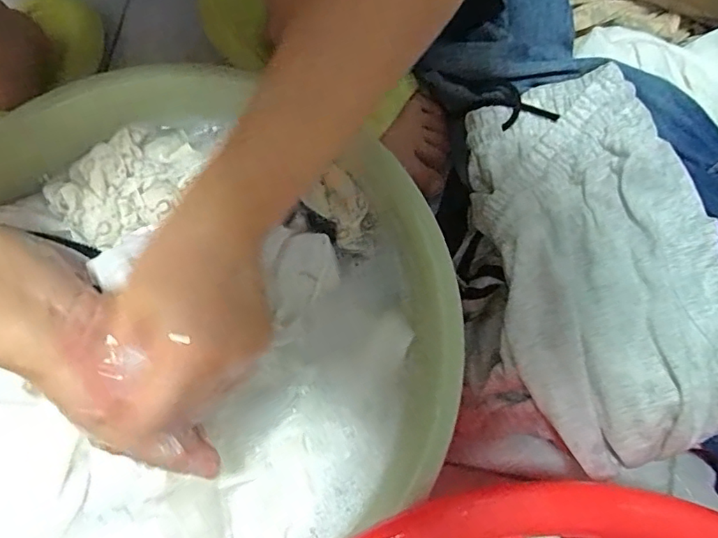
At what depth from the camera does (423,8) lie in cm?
25.5

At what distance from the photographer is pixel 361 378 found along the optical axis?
37.6 centimetres

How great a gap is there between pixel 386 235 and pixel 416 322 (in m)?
0.067

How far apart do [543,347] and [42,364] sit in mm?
300

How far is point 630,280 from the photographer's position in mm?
358

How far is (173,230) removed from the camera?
26.9cm

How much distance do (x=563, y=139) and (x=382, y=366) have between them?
0.211 meters

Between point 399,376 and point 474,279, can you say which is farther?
point 474,279

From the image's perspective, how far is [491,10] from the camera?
44.8cm

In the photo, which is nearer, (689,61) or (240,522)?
(240,522)

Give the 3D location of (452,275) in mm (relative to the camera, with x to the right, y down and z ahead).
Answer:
(63, 5, 350)

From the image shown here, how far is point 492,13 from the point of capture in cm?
44.7

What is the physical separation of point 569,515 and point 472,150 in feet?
0.914

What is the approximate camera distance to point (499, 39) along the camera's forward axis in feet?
1.427

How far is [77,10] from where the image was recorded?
513 millimetres

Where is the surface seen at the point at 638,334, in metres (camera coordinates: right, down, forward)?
(0.189, 0.045, 0.350)

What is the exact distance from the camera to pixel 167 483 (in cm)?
35.5

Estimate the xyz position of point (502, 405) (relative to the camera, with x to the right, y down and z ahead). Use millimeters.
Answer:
(111, 106, 404)

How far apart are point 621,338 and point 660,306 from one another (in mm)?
35

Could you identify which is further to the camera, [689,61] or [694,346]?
[689,61]

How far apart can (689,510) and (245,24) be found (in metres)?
0.501
